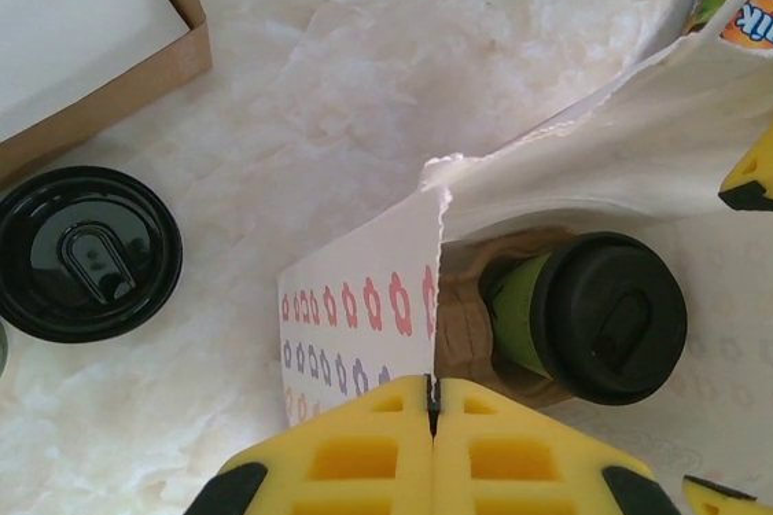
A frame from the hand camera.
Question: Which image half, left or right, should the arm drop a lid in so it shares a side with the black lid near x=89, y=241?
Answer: left

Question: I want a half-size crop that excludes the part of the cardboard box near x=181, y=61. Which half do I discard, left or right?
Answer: left

